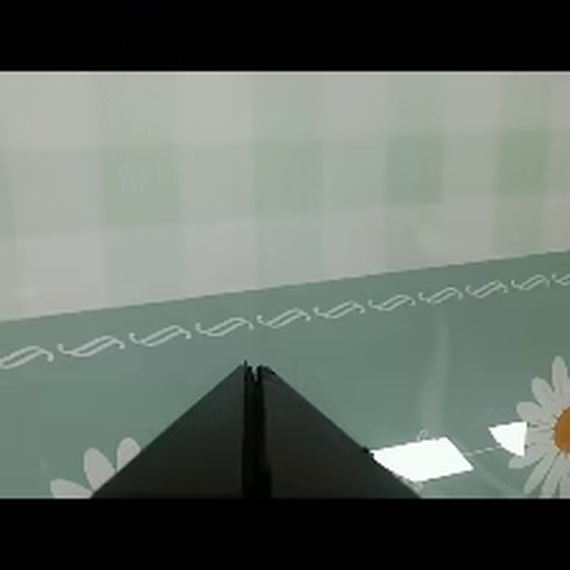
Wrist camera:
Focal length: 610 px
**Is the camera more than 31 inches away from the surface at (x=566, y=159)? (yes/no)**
No

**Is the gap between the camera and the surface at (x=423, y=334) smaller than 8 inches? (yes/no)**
No

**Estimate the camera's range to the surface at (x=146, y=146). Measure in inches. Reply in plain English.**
I'd say 11.7 inches.

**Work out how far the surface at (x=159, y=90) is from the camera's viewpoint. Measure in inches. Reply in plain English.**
It's 11.6 inches away.

